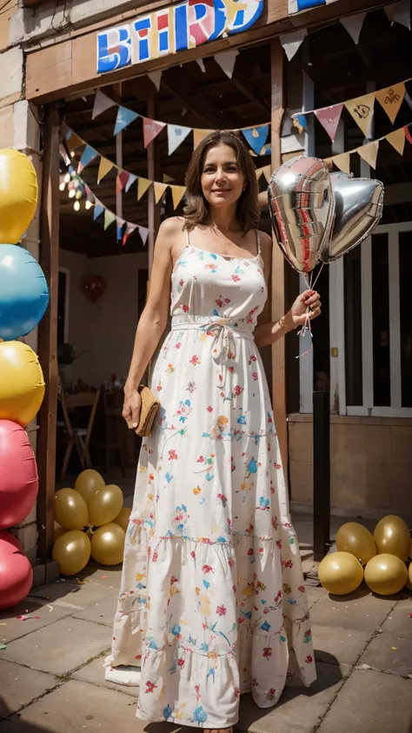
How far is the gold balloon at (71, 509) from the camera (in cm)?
367.0
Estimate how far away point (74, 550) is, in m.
3.518
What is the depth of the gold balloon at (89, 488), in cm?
396.1
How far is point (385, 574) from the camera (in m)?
3.018
